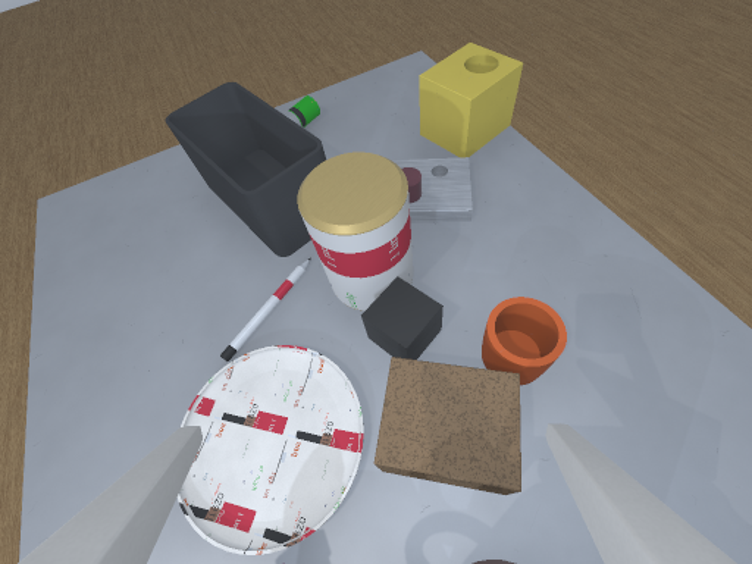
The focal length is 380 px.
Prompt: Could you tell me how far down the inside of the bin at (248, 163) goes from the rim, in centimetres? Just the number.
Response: 8.0

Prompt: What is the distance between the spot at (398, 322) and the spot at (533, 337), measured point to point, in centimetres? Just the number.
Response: 10.4

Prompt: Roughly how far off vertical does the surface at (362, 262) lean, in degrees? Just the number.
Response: 0

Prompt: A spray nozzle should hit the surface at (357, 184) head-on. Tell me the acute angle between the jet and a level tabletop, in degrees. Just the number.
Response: 90

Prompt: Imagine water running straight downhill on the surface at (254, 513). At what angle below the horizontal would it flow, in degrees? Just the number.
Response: 0

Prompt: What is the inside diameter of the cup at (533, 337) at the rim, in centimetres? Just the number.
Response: 4.0

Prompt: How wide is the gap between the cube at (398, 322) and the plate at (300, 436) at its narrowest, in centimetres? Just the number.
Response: 3.4

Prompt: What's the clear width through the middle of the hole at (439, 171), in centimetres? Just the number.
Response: 1.7

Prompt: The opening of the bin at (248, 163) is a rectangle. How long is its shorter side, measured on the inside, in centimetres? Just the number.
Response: 7.3

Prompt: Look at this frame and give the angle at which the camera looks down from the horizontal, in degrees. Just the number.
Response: 58

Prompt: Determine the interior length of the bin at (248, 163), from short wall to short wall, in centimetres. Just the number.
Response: 15.2

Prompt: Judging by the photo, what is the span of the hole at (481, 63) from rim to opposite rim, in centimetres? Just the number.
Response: 3.3

